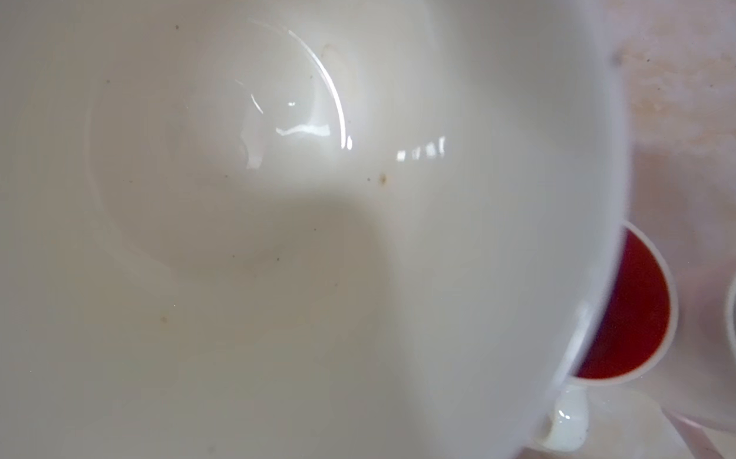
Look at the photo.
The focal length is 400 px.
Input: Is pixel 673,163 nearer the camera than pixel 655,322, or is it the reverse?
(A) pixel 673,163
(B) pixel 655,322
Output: B
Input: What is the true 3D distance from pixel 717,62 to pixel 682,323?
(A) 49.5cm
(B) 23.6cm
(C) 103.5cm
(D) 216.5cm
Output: B
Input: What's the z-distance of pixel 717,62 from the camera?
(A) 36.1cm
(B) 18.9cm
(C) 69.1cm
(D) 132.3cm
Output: A
